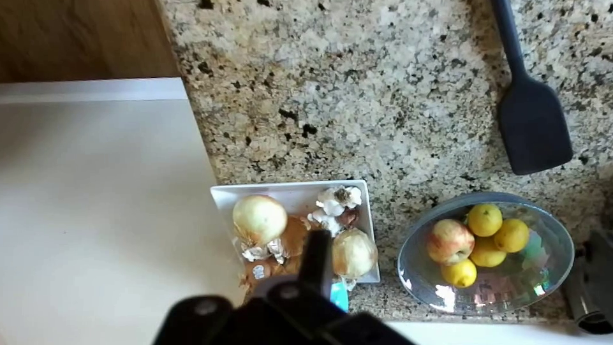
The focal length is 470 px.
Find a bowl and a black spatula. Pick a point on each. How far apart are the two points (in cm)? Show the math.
Bowl: pixel (513, 284), depth ≈ 83.9 cm
Black spatula: pixel (533, 129), depth ≈ 71.8 cm
Difference across the image ≈ 25.7 cm
Depth difference = 83.9 - 71.8 = 12.1 cm
Distance = √(difference across the image² + depth difference²) = √(25.7² + 12.1²) = 28.4 cm
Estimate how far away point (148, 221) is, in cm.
118.8
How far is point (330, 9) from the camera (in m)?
0.628
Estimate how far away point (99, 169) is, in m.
1.381
